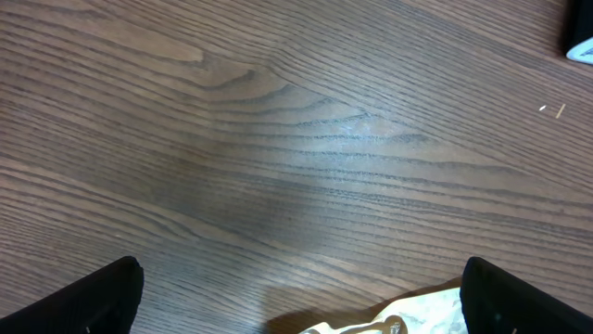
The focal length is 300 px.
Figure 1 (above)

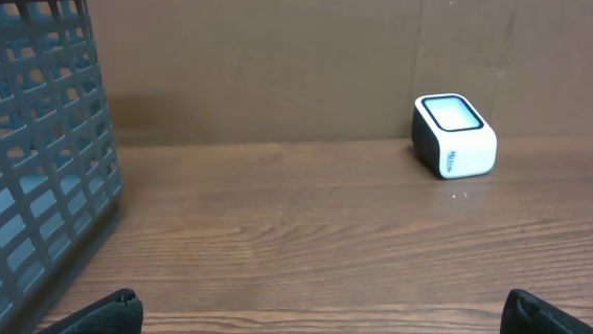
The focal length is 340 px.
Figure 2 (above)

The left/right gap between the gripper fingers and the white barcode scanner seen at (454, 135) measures 0.192 m to the right.
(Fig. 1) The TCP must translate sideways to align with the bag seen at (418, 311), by 0.104 m to the right.
